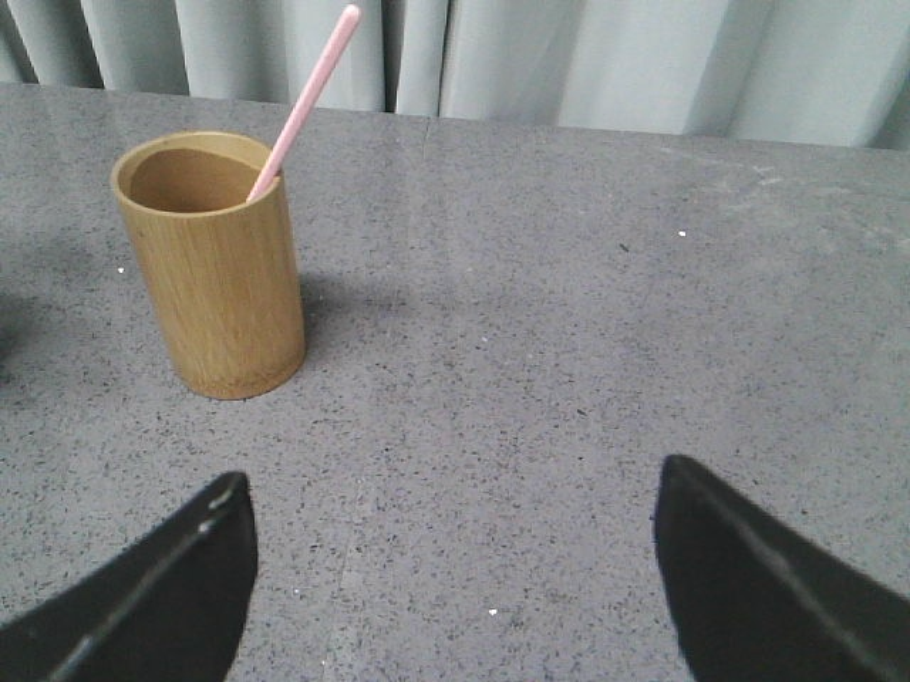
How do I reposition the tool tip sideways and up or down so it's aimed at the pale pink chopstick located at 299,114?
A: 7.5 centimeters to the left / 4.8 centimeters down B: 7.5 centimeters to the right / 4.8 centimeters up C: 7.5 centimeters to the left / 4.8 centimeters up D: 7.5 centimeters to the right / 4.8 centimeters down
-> C
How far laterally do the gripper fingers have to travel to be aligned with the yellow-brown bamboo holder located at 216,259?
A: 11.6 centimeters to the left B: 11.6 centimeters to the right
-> A
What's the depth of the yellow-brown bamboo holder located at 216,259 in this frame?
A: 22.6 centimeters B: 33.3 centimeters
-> B
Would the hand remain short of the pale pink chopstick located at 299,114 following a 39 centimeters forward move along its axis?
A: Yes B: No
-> B
